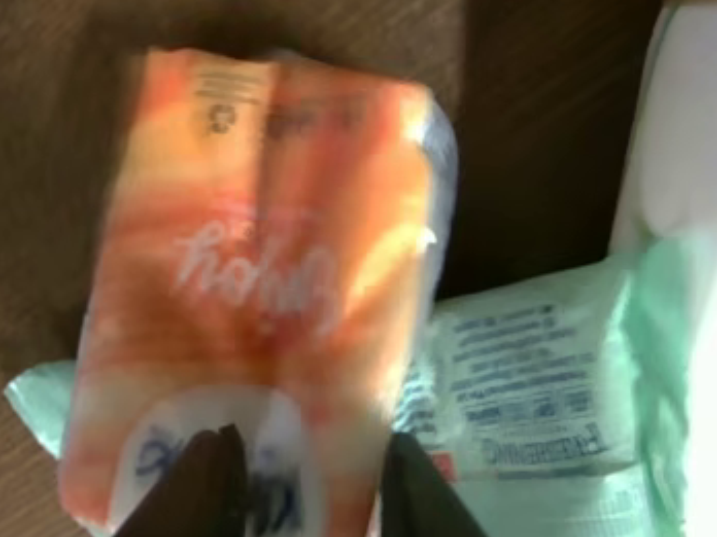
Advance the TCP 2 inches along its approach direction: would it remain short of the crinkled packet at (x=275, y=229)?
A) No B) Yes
A)
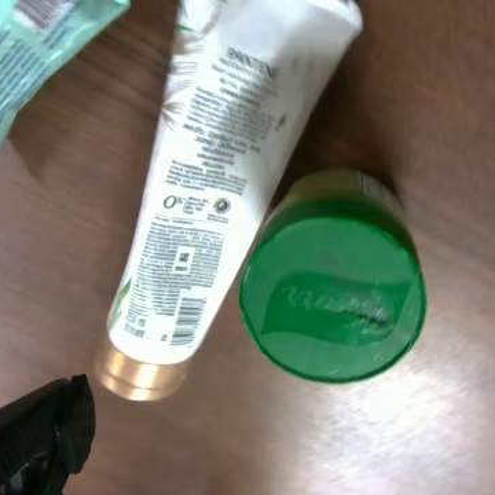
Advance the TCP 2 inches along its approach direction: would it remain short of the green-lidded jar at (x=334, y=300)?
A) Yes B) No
A)
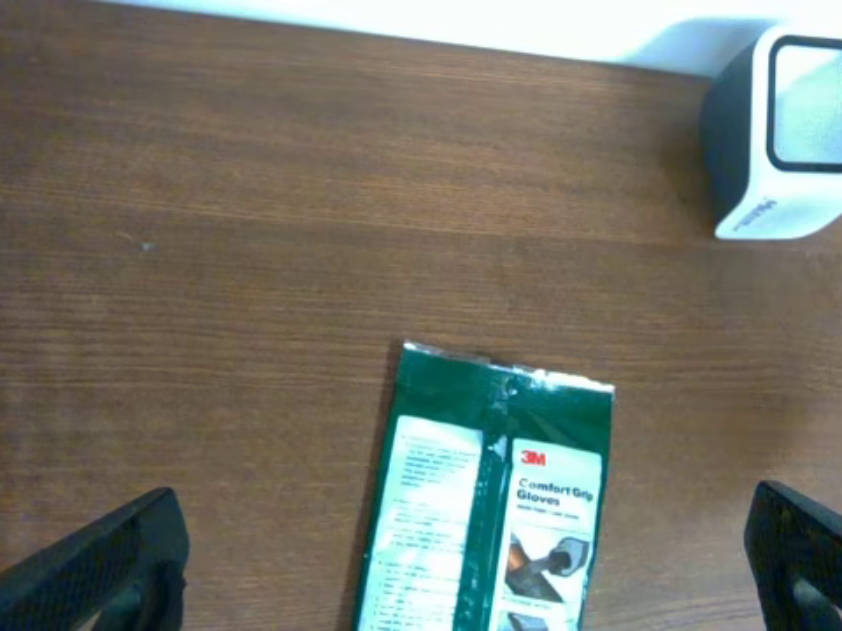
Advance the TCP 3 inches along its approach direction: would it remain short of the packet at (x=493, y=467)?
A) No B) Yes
B)
